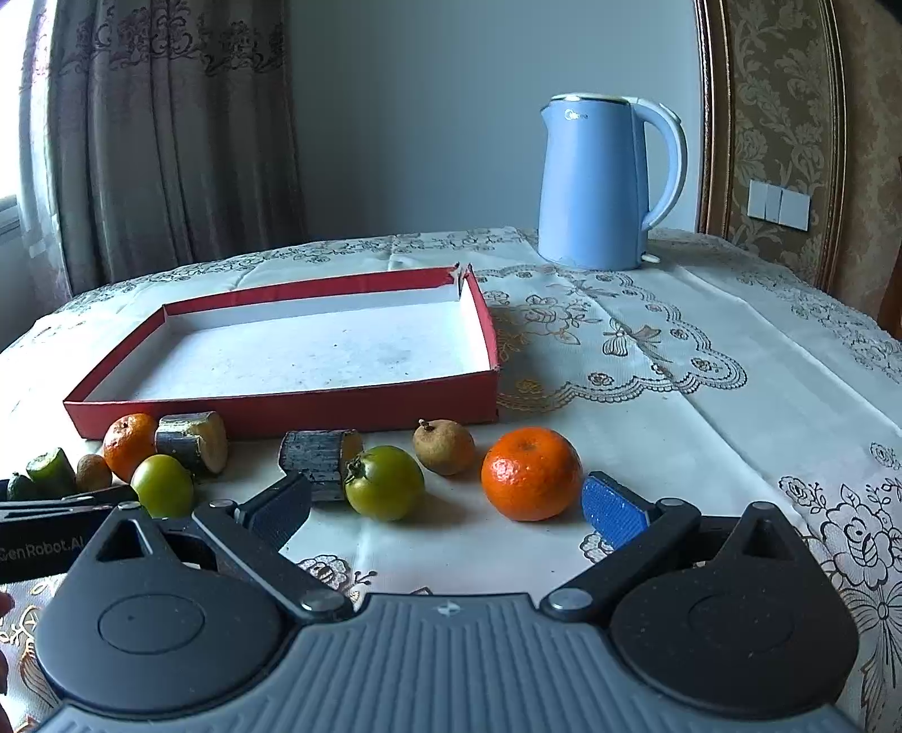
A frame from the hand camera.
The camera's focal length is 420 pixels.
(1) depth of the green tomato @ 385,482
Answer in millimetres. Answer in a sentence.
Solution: The range from the camera to the green tomato @ 385,482 is 169 mm.
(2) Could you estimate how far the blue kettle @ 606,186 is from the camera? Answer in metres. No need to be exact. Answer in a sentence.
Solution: From the viewpoint of this photo, the blue kettle @ 606,186 is 0.45 m away.
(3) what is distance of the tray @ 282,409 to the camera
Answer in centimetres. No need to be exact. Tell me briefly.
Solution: From the lens, the tray @ 282,409 is about 22 cm away.
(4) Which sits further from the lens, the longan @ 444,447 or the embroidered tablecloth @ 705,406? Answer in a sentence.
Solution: In terms of distance to the camera, between the embroidered tablecloth @ 705,406 and the longan @ 444,447 the larger belongs to the embroidered tablecloth.
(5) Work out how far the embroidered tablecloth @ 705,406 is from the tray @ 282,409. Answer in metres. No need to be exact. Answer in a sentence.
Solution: Going straight from the embroidered tablecloth @ 705,406 to the tray @ 282,409 covers 0.26 m.
